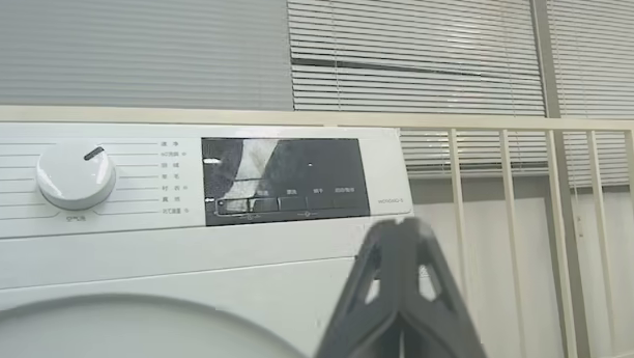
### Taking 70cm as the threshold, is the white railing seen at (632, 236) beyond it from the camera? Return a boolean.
True

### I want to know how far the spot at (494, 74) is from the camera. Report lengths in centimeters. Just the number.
140

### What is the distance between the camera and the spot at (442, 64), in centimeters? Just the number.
138

